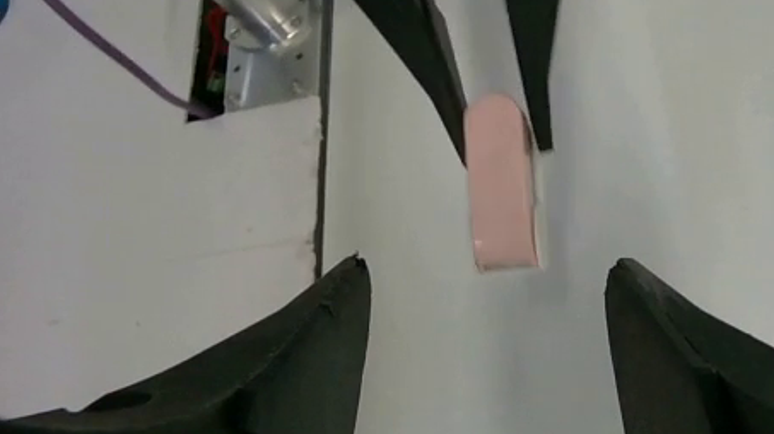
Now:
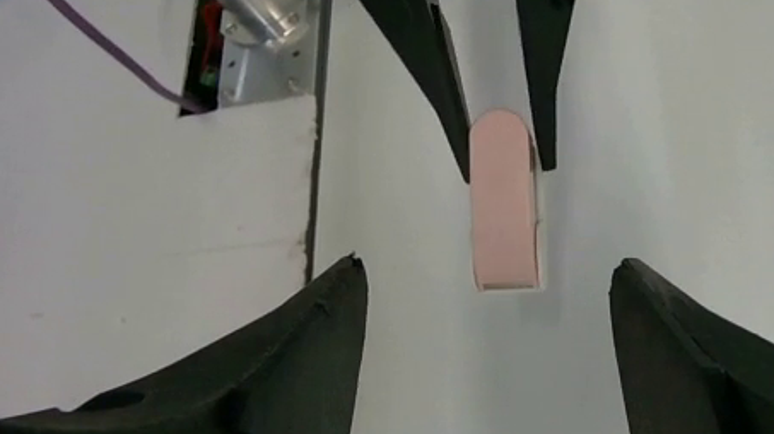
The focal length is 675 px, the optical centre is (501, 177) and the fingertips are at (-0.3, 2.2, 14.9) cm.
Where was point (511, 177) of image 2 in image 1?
[507, 158]
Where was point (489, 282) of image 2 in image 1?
[488, 262]
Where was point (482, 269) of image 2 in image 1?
[481, 249]
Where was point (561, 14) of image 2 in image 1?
out of view
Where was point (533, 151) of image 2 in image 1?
[529, 133]
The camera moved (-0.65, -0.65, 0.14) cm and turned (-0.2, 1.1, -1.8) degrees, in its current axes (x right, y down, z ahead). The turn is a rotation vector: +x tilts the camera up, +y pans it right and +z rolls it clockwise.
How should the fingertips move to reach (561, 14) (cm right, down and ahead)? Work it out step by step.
Same point in image 1: out of view, so can't triangulate
Depth ≈ 21.7 cm
Right of the camera = (x - centre x) · depth / focal length = (561 - 501) · 21.7 / 675 = 1.9 cm
Down from the camera = (y - centre y) · depth / focal length = (14 - 177) · 21.7 / 675 = -5.2 cm
From the fingertips = (right, down, depth) - fingertips = (1.9, -5.2, 21.7) - (-0.3, 2.2, 14.9) = (2.2, -7.4, 6.8) cm
Between the fingers? no
